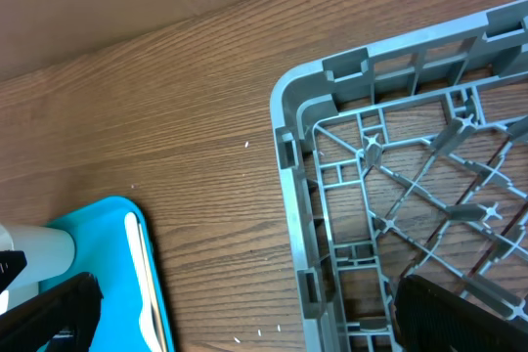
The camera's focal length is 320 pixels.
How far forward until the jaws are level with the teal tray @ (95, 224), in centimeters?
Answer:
26.0 cm
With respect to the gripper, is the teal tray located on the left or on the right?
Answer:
left
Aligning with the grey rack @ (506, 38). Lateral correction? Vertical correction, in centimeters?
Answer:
right: 15.6 cm, up: 6.7 cm
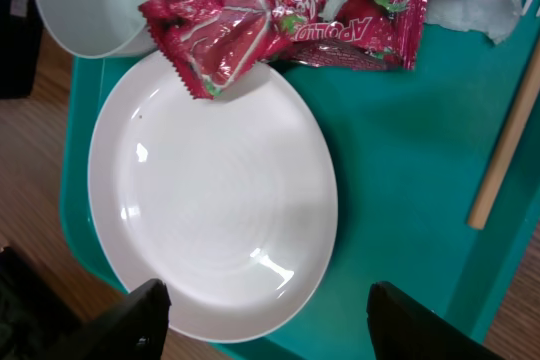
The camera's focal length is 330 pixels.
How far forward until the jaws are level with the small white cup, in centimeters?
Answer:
17.1 cm
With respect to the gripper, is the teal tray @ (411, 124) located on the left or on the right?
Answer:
right
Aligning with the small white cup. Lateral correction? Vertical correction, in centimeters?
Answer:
left: 11.8 cm, up: 7.3 cm
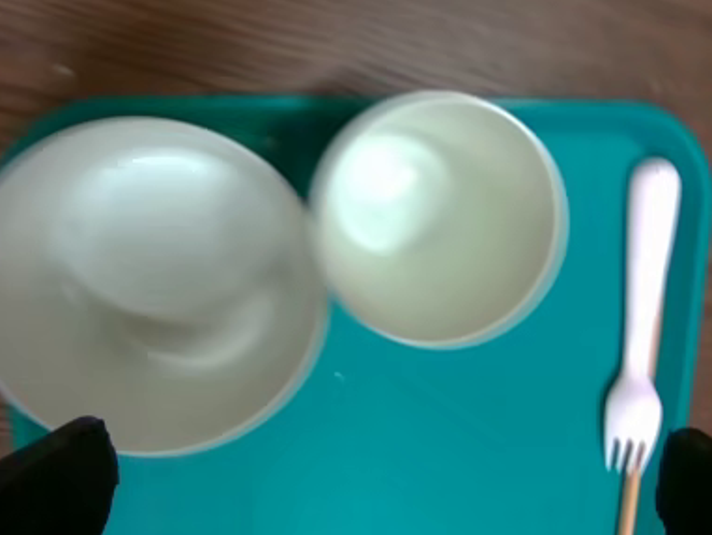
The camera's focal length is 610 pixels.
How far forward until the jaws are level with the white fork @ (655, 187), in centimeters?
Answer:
18.4 cm
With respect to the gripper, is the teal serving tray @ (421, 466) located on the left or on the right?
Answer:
right
